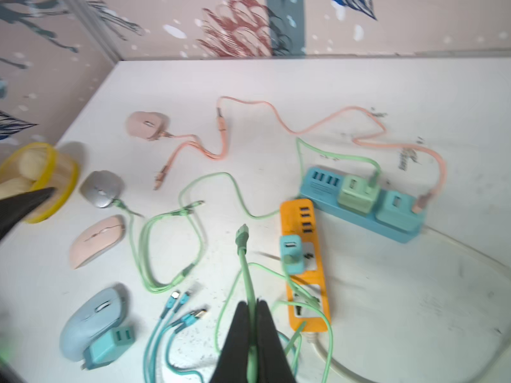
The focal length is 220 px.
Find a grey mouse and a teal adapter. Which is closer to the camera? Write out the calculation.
Grey mouse: at (99, 315), depth ≈ 32.3 cm
Teal adapter: at (114, 342), depth ≈ 29.0 cm
Depths: 29.0 < 32.3
Answer: teal adapter
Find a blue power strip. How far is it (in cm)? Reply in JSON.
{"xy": [320, 190], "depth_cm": 32.1}
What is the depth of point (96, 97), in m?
0.642
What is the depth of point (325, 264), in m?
0.305
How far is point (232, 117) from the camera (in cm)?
47.3
